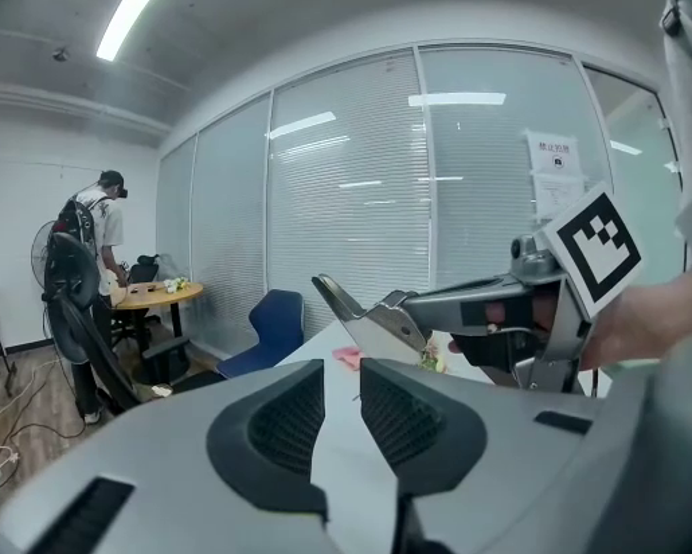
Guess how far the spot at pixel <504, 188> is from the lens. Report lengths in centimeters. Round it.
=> 83 cm
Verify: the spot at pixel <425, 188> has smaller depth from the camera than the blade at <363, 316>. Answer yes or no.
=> no
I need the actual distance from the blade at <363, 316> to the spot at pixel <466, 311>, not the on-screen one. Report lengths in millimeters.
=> 84 mm
